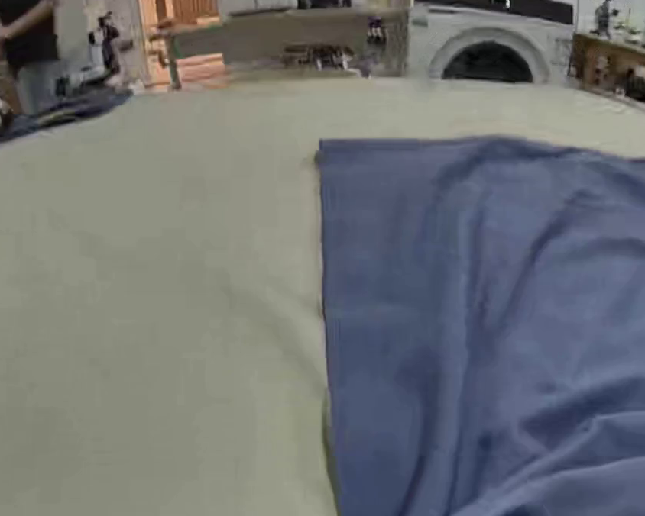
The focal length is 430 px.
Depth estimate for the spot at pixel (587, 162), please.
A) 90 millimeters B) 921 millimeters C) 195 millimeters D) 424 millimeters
D
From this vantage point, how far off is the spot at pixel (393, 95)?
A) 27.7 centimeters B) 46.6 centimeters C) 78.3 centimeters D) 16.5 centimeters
C
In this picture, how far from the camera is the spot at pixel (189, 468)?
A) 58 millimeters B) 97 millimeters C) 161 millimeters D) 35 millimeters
C
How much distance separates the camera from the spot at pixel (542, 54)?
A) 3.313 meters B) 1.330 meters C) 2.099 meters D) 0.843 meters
B
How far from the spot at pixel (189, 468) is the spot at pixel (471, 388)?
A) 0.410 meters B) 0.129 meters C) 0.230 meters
B
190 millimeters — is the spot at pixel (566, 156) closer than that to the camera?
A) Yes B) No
B
